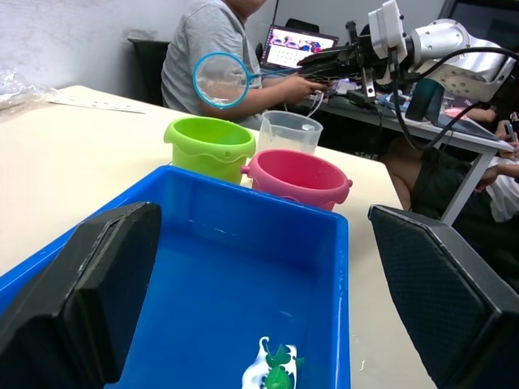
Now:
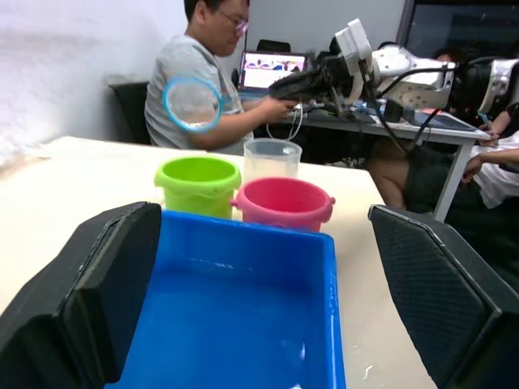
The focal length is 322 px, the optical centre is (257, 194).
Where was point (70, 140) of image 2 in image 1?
[82, 90]
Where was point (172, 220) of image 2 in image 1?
[179, 178]
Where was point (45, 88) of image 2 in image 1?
[62, 31]
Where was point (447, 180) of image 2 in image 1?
[460, 187]
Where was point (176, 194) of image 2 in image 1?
[186, 153]
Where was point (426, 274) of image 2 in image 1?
on the gripper
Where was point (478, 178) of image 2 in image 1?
[490, 190]
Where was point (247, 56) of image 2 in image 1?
[275, 31]
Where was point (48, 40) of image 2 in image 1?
out of view
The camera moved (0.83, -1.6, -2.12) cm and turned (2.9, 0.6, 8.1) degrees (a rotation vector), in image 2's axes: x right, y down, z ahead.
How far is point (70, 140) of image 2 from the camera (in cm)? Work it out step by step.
Match in image 1: (82, 90)
Lens distortion: small
With the camera's turn undone = (82, 90) rotated by (-2.9, -0.6, -8.1) degrees = (68, 133)
Shift in y = 133 - 140 = -7 px, too small to triangulate
Depth ≈ 75.9 cm
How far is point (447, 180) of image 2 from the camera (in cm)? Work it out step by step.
Match in image 1: (460, 187)
Lens distortion: small
With the camera's turn undone = (460, 187) rotated by (-2.9, -0.6, -8.1) degrees = (453, 175)
Shift in x = 453 - 447 = 6 px, too small to triangulate
Depth ≈ 119.4 cm
